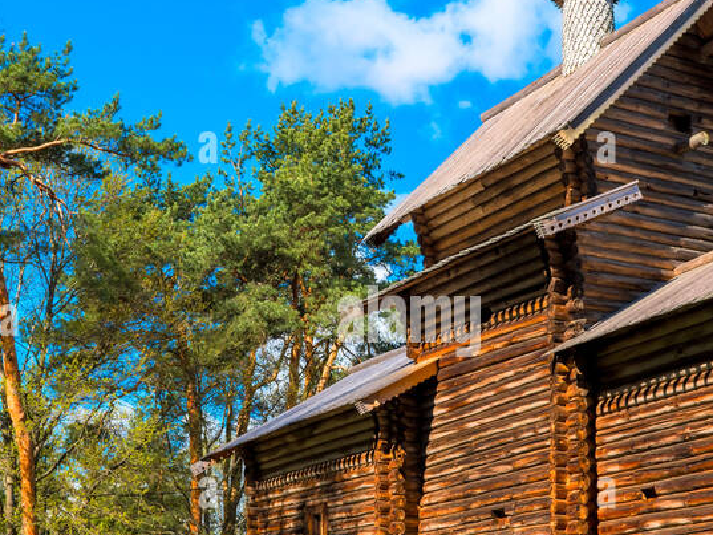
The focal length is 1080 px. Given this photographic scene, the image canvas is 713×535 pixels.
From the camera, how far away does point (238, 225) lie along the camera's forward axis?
3914 cm

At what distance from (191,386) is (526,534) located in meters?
21.6

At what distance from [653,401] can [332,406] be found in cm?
838

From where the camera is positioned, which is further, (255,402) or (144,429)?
(255,402)

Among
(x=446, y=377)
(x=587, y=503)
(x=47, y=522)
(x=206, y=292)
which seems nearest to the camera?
(x=587, y=503)

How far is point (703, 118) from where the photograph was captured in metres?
20.1

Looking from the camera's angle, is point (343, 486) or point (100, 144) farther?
point (100, 144)

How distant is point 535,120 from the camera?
21.3 metres

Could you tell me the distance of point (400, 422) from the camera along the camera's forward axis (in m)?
21.9

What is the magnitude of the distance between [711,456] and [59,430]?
26.7 meters

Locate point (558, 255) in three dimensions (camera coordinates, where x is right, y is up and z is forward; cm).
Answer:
(346, 19, 1842)

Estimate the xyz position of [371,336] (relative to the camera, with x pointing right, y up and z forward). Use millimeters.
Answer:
(568, -2609, 40318)

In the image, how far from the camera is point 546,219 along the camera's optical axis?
18070mm

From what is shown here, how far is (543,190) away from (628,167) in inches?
61.4

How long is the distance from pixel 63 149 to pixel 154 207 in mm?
7790

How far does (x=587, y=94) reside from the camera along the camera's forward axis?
19.1 meters

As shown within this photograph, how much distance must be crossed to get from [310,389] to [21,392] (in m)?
12.3

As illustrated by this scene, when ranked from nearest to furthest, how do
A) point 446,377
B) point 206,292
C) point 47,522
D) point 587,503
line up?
point 587,503
point 446,377
point 47,522
point 206,292

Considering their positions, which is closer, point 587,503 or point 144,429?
point 587,503

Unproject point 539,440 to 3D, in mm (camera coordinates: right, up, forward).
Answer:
(3175, -2982, 18308)

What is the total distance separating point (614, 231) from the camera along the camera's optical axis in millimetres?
18664

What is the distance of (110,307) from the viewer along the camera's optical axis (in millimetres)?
35558

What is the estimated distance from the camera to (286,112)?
44390mm
